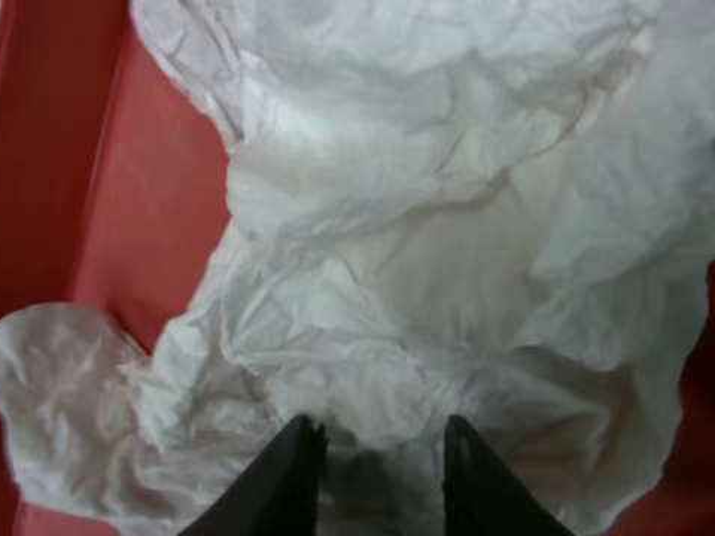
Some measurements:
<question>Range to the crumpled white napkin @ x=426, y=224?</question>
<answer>Around 0.097 m</answer>
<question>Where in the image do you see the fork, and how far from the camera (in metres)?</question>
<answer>Not found</answer>
